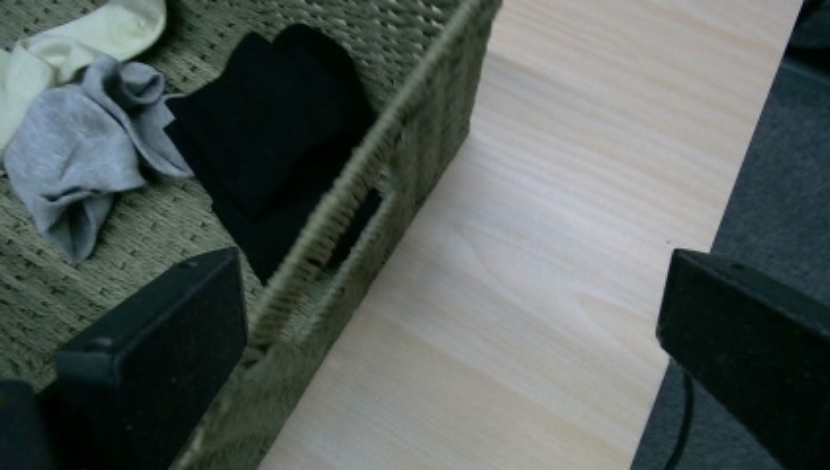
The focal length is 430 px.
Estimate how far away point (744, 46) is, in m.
0.290
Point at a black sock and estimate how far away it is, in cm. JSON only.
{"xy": [265, 138], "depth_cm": 23.4}
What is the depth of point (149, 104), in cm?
27.2
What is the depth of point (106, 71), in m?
0.234
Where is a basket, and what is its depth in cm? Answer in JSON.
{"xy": [412, 126], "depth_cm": 16.6}
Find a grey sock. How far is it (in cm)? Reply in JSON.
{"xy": [79, 155], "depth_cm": 24.6}
